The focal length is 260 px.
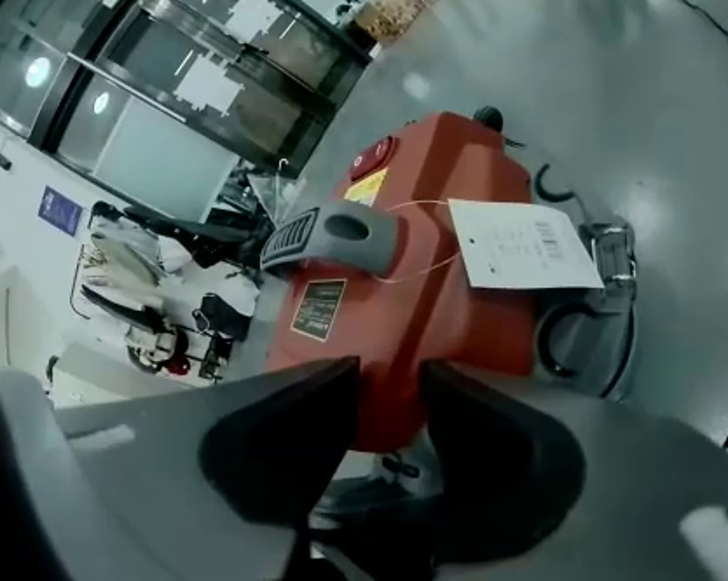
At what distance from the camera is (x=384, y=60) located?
1860mm

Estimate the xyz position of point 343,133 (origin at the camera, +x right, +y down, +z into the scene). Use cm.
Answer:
(-20.0, -125.6, 189.6)

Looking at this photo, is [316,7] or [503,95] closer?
[503,95]

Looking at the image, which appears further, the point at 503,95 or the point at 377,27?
the point at 377,27

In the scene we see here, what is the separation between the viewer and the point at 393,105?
4.258 ft

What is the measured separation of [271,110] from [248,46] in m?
0.69

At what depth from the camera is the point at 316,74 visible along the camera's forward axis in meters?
2.15

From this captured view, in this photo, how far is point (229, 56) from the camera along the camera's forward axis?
178.2cm

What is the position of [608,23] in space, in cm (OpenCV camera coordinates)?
(70.3, -74.4, 31.3)

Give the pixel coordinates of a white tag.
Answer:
(526, 248)

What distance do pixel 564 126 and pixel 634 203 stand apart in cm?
28.1

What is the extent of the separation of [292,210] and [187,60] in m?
1.80

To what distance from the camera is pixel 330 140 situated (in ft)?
7.02

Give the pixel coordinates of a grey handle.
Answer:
(343,241)

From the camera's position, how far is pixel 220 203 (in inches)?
99.93

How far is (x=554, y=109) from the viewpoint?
468mm

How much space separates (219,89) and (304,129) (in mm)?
945

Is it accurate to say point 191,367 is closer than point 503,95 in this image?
No

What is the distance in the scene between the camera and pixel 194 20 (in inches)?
57.83
